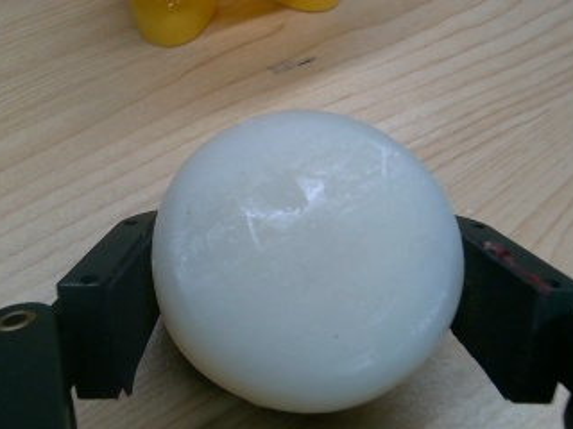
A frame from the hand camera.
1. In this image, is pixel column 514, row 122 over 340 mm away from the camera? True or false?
False
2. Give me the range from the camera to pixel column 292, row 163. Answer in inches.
It's 2.8 in away.
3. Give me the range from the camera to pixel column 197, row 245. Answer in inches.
Looks like 2.6 in.
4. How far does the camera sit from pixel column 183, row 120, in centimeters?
It's 13.3 cm away.
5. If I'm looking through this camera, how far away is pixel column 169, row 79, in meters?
Looks like 0.140 m.
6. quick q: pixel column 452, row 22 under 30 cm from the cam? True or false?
True
